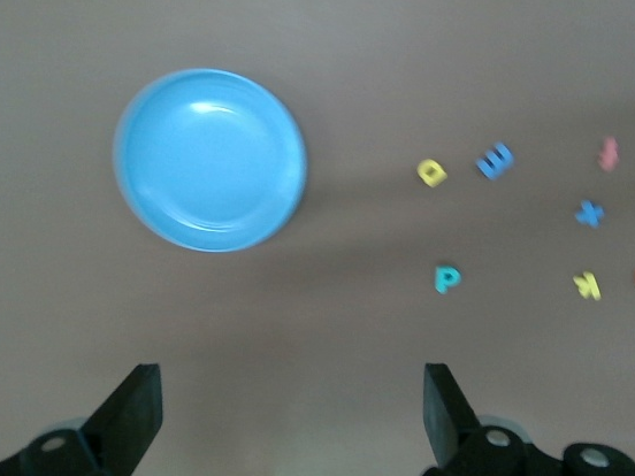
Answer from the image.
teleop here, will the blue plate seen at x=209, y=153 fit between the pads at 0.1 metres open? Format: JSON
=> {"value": false}
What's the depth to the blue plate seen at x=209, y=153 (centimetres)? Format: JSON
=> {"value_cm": 49.3}
